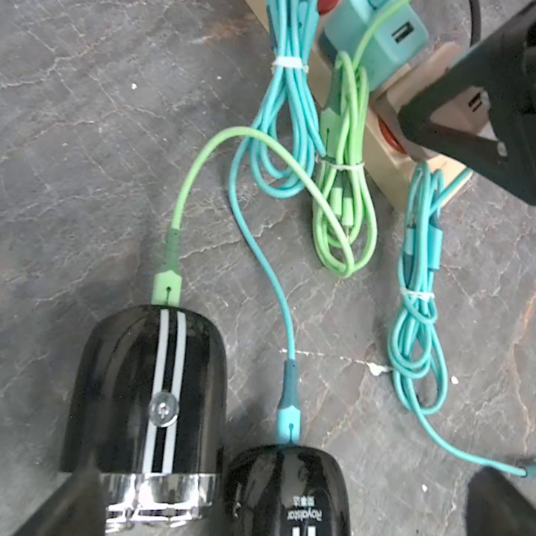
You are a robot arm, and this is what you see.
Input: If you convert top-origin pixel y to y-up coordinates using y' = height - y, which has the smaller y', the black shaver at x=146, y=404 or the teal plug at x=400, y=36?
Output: the black shaver
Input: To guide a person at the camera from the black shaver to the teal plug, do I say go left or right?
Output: right
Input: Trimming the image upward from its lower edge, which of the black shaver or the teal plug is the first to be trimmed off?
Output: the black shaver
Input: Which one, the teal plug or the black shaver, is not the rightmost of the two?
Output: the black shaver
